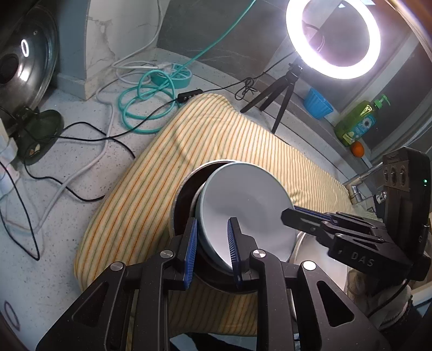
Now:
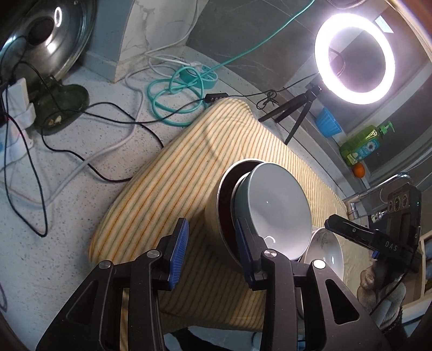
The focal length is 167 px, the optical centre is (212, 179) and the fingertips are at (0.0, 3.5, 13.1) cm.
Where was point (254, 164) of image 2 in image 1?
[217, 167]
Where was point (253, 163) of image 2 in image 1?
[218, 165]
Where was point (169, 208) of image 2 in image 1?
[141, 222]
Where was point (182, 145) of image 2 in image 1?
[150, 154]
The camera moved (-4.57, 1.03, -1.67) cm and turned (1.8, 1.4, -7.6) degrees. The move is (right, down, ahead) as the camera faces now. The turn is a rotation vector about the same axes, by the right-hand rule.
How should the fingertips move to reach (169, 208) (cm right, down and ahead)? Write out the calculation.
Same point in image 1: (141, 222)
Lens distortion: too large to triangulate
Depth by eye ≈ 19.9 cm
Right of the camera ≈ -5.3 cm
Down from the camera ≈ 3.6 cm
Offset = (right, down, depth) − fingertips = (-5.3, 3.6, 19.9) − (0.0, 3.5, 13.1) = (-5.3, 0.1, 6.8) cm
Would closing now pinch that exact spot? no
